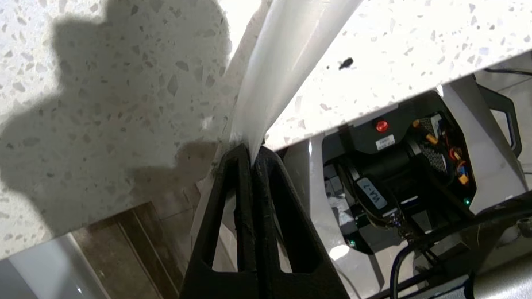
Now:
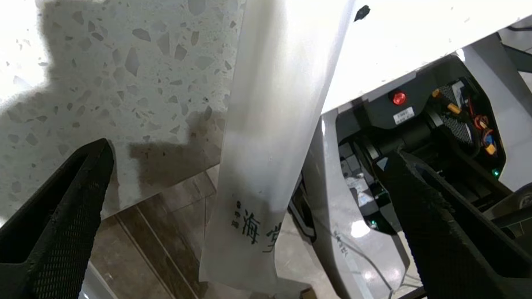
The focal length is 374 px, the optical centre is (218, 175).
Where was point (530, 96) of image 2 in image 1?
[500, 132]
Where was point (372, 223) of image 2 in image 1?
[351, 242]
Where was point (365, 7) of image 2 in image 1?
[349, 59]
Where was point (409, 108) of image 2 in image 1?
[390, 136]
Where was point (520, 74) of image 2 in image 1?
[492, 112]
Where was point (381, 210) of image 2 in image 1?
[360, 231]
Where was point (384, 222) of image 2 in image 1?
[362, 242]
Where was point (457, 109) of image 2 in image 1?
[434, 140]
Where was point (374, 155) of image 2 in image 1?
[356, 177]
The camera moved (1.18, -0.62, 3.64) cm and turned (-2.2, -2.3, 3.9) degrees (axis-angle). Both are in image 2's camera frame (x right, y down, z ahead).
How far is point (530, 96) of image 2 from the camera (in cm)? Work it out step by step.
In image 1: (500, 132)
Lens distortion: small
With the camera's turn undone = (500, 132) rotated by (2.2, 2.3, -3.9) degrees = (522, 95)
Shift in x = 522 - 530 = -8 px, too small to triangulate
Estimated depth ≈ 73.2 cm
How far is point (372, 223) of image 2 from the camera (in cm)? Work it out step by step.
In image 1: (351, 242)
Lens distortion: small
With the camera's turn undone = (351, 242) rotated by (2.2, 2.3, -3.9) degrees = (371, 218)
Shift in y = 218 - 223 = -5 px, too small to triangulate
Estimated depth ≈ 89.6 cm
